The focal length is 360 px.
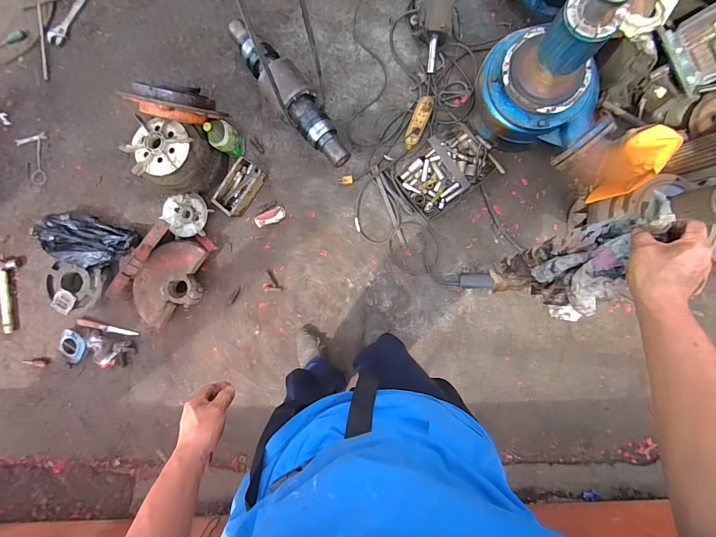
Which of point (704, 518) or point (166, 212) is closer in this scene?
point (704, 518)

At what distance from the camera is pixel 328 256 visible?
1.396 metres

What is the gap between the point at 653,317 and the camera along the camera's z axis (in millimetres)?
419

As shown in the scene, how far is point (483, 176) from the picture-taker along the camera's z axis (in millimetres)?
1355

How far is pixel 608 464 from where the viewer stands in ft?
4.170

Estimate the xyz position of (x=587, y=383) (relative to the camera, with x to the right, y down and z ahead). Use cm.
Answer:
(85.6, 43.1, 133.2)

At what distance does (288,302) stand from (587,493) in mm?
1277

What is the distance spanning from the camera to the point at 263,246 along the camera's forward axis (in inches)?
55.50

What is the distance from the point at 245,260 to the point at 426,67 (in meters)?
1.030

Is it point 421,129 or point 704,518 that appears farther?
point 421,129

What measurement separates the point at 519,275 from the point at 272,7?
144.4cm

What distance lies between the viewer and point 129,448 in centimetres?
143.5

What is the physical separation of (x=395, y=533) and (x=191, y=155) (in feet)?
4.386

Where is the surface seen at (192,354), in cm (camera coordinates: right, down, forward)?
(-65.3, 33.8, 140.7)

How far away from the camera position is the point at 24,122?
1477 millimetres

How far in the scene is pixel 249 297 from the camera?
1414 mm

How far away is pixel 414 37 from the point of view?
1404mm

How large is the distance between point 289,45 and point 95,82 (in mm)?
807

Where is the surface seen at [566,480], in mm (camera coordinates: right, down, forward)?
(750, 762, 1283)

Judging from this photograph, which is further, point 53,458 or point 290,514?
point 53,458

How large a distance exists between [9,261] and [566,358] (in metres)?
2.229
